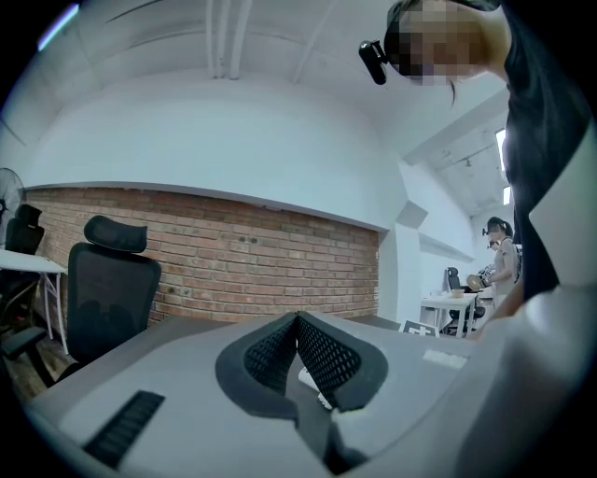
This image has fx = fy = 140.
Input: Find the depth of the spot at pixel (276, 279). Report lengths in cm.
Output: Approximately 86.3 centimetres.
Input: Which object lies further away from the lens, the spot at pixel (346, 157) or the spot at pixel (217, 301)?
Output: The spot at pixel (346, 157) sits farther back.
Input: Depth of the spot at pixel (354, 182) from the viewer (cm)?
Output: About 105.5 centimetres from the camera.
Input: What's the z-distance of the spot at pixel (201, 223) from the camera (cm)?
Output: Approximately 77.2 centimetres.
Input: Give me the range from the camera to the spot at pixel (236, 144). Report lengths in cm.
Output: Maybe 79.1 centimetres.
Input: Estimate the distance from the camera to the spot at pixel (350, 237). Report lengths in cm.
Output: The camera is 111.5 centimetres from the spot at pixel (350, 237).
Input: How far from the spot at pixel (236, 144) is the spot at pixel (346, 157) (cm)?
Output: Best guess: 88.3 centimetres.
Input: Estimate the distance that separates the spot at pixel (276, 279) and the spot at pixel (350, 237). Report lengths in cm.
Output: Around 67.1 centimetres.
